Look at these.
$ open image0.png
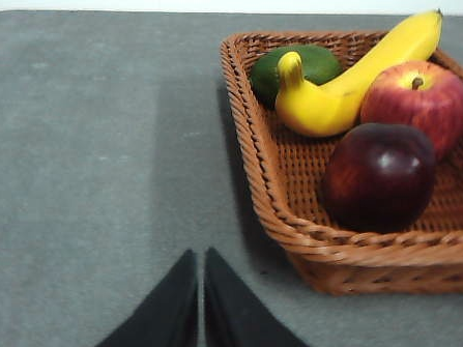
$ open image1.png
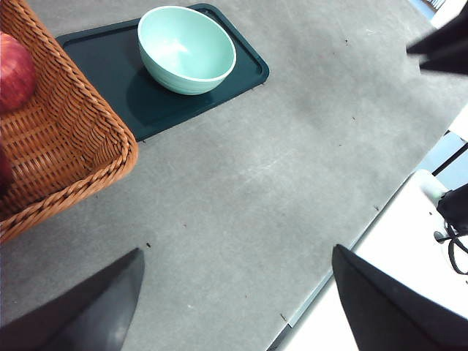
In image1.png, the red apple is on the left.
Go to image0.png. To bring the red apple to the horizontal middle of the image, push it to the left.
